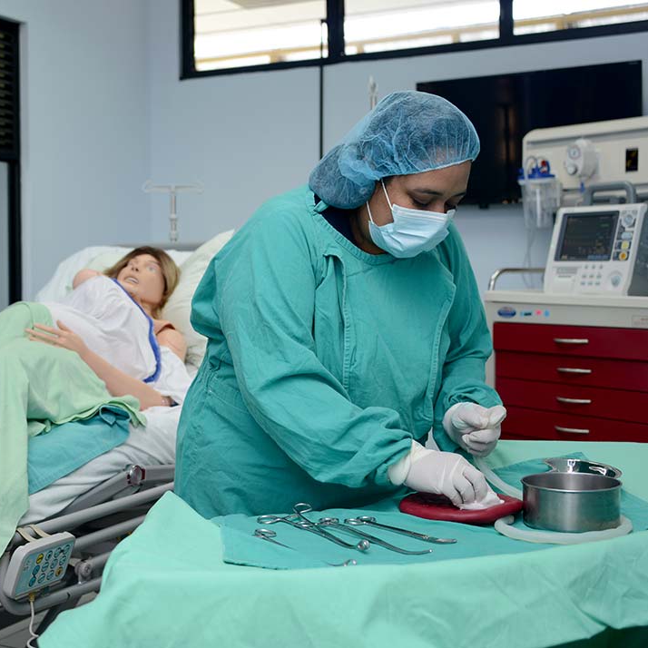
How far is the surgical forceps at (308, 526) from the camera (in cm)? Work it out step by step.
Opposite edges: (258, 516), (369, 548)
Actual size across the line of sight ≈ 14.6 cm
Size in the image = sqrt((369 - 258)^2 + (548 - 516)^2) = 116 px
Focal length ≈ 900 px
Distance = focal length * actual size / size in the image = 900 * 14.6 / 116 = 113.3 cm
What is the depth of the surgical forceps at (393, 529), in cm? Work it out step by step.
Opposite edges: (348, 518), (457, 542)
Actual size across the line of sight ≈ 13.9 cm
Size in the image = sqrt((457 - 348)^2 + (542 - 518)^2) = 112 px
Distance = focal length * actual size / size in the image = 900 * 13.9 / 112 = 111.7 cm
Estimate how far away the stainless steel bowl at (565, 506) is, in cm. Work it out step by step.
Opposite edges: (522, 502), (620, 502)
Actual size across the line of sight ≈ 12.1 cm
Size in the image = 620 - 522 = 98 px
Distance = focal length * actual size / size in the image = 900 * 12.1 / 98 = 111.1 cm
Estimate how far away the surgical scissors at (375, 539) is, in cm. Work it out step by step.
Opposite edges: (321, 519), (424, 554)
Actual size across the line of sight ≈ 13.5 cm
Size in the image = sqrt((424 - 321)^2 + (554 - 519)^2) = 109 px
Distance = focal length * actual size / size in the image = 900 * 13.5 / 109 = 111.5 cm
